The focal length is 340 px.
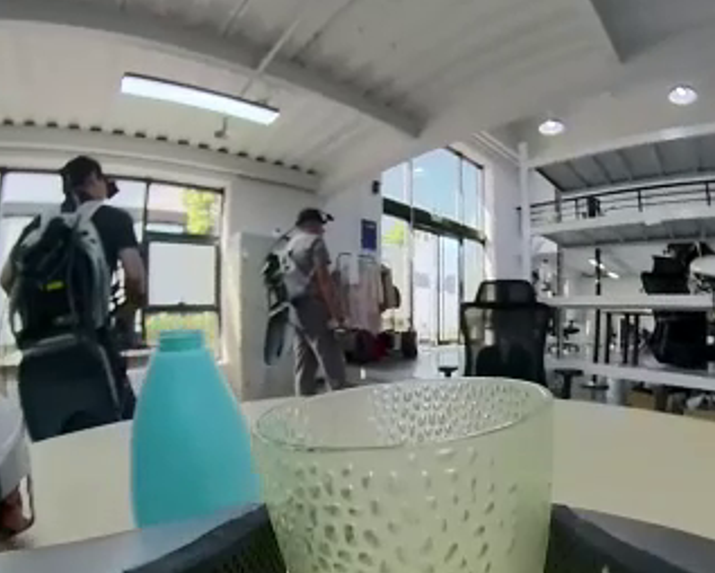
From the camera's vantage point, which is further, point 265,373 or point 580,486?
point 265,373

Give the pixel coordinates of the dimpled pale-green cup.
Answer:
[407,540]

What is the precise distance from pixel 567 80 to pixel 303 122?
253.2 centimetres

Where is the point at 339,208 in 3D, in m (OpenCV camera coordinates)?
(-0.282, -1.186, 5.232)

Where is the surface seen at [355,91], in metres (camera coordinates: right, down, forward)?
(-0.054, -1.719, 2.883)

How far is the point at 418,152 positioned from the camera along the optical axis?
347.9 cm

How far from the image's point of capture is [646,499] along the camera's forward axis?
0.182 metres

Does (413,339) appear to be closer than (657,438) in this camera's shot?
No

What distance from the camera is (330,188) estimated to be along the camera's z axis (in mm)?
4757

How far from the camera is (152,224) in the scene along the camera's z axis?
3919 mm

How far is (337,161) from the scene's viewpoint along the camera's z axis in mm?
4519

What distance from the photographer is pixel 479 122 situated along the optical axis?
9.384 ft

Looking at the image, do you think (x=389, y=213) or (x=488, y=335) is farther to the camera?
(x=389, y=213)

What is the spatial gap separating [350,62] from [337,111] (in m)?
0.807

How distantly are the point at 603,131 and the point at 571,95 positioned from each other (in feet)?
15.988

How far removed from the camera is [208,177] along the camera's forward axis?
164.99 inches

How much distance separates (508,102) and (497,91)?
0.148 m

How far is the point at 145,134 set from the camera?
11.500 ft
